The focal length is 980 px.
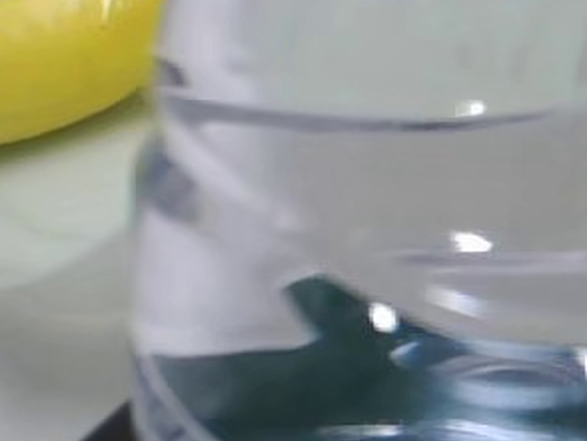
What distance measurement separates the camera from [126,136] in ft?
0.887

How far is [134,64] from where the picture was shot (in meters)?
0.265

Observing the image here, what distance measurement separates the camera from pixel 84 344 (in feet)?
0.710

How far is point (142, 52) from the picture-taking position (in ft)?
0.866

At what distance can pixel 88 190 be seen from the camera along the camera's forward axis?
256mm

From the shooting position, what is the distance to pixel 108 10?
0.845 ft

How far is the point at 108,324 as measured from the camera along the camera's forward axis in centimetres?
21.8

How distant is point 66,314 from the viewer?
0.700 ft

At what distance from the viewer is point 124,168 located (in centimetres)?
26.1
